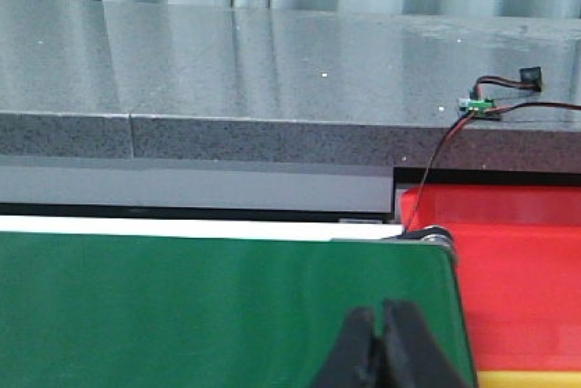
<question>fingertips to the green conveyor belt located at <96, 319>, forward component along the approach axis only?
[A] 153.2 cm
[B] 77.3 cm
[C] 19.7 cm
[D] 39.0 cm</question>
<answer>C</answer>
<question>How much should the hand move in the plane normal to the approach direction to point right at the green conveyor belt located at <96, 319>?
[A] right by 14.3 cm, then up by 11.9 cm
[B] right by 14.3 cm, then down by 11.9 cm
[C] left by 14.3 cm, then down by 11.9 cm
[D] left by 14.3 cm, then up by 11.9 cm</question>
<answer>C</answer>
